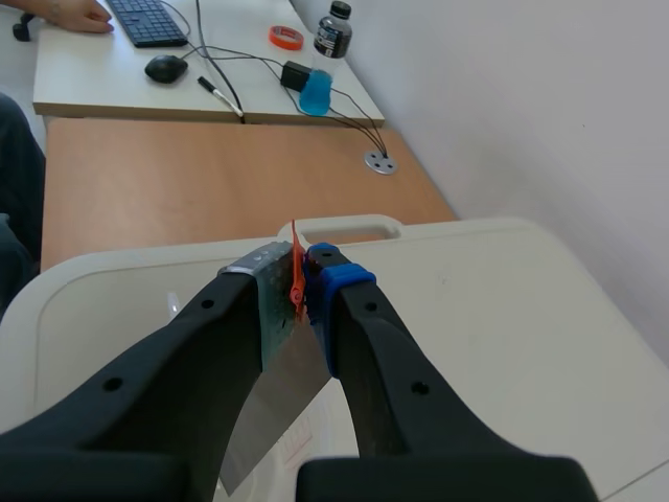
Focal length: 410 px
Camera-wise, point column 560, row 195 or point column 406, row 208, which is closer? point column 560, row 195
Give me the depth of the plate at column 326, row 431. I need it in centimeters. Just the number. 26.7
Would you say the orange handle at column 298, row 274 or the desk at column 127, row 73 is farther from the camera? desk
How much distance lies between the orange handle at column 298, row 274 and the plate at column 326, row 431, point to point, in centimeters? Just the number. 18.1
